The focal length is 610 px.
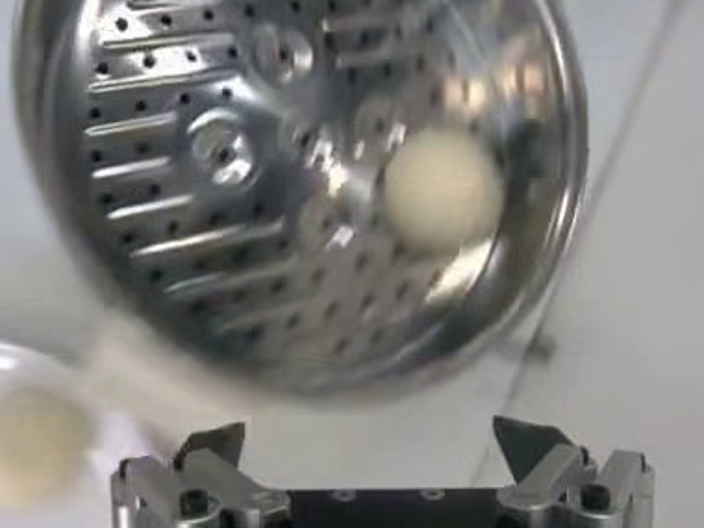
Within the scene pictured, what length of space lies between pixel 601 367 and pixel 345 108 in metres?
0.39

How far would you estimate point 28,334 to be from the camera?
43.8 centimetres

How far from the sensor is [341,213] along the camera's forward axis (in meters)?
0.37

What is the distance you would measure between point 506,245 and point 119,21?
0.823 feet

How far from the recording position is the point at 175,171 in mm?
345

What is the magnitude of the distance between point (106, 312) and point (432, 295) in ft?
0.82

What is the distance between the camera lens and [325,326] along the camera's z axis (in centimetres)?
36.7

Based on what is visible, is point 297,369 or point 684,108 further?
point 684,108

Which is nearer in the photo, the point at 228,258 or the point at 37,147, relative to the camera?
the point at 37,147

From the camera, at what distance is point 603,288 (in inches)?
24.00

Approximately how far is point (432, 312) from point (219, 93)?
179mm

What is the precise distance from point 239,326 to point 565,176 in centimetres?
20.5

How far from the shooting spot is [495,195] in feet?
1.18

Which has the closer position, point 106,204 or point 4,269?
point 106,204

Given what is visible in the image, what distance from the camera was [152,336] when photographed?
10.76 inches

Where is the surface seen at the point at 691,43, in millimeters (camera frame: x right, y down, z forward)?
(378, -244, 690)

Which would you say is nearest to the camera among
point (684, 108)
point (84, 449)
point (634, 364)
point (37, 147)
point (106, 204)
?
point (37, 147)

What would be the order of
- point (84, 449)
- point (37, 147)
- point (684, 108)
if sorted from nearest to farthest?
1. point (37, 147)
2. point (84, 449)
3. point (684, 108)

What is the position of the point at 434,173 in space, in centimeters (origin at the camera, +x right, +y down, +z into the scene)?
(4.7, -5.1, 34.9)

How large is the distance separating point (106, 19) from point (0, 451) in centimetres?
29.8

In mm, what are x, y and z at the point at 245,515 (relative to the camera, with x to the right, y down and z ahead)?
(-26, 62, 146)

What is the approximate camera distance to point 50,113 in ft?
1.02

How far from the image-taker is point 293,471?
1.607 ft
